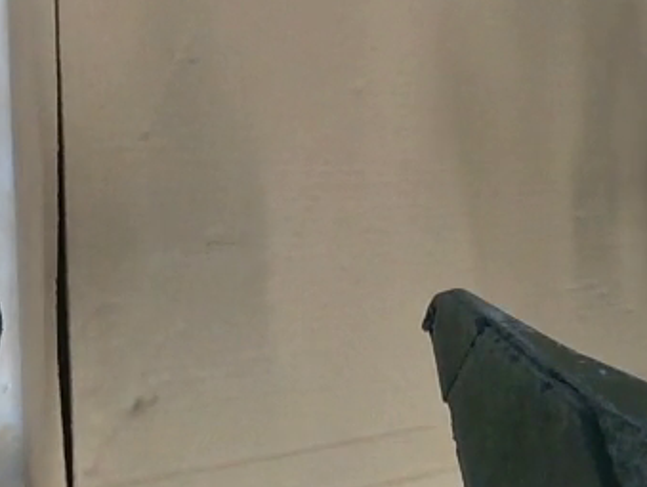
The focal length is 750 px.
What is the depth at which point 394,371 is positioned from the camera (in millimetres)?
258

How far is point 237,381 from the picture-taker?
22.8cm

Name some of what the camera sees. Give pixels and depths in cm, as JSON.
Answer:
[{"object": "box", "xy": [363, 251], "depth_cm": 25.1}]

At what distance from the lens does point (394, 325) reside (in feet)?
0.85

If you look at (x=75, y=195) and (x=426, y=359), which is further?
(x=426, y=359)

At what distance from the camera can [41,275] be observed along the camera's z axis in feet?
0.67

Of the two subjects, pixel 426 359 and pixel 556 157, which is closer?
pixel 426 359

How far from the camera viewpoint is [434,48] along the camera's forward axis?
0.26m

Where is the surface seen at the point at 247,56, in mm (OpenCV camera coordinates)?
(-24, -57, 226)

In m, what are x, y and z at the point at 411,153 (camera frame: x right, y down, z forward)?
(0.029, -0.031, 0.260)

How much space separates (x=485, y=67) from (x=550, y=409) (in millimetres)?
194

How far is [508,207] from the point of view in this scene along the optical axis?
0.931 ft

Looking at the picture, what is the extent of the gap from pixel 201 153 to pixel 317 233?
0.05 metres

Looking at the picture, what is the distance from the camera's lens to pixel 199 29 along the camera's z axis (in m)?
0.22

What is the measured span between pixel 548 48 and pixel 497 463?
208 mm

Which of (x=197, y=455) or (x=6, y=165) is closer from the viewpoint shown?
(x=197, y=455)

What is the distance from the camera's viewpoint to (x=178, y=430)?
21.8 centimetres

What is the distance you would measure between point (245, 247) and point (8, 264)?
89mm
